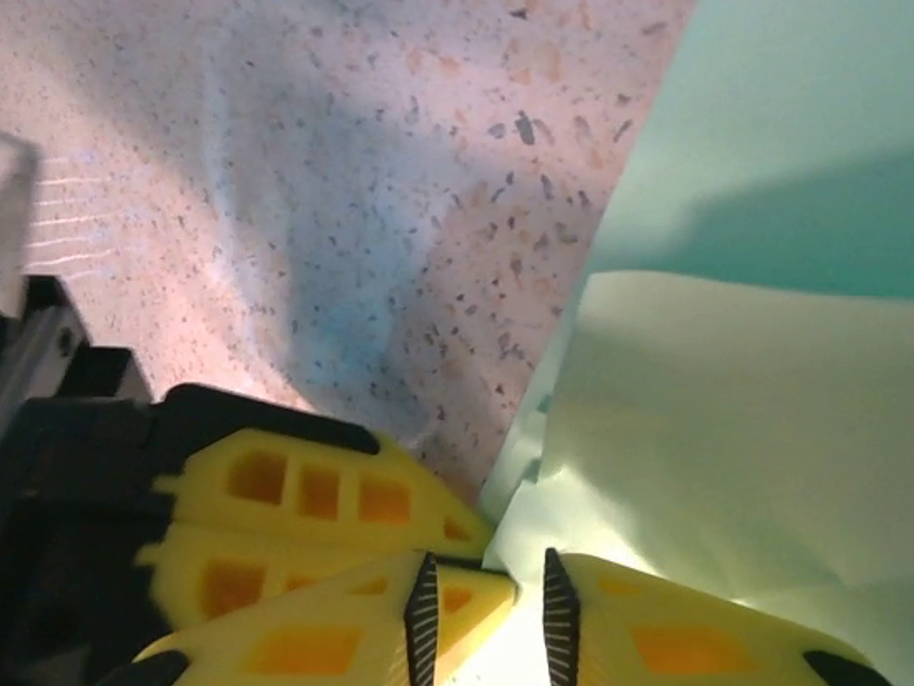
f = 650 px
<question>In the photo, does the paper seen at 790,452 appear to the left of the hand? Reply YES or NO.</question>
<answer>NO.</answer>
